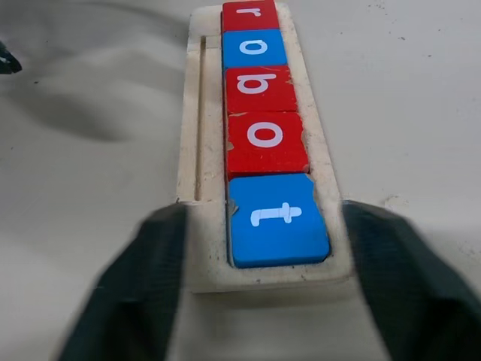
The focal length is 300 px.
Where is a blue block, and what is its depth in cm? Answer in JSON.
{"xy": [284, 233], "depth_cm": 9.2}
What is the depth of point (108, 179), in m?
0.121
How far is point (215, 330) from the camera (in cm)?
8.7
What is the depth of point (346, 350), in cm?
8.2
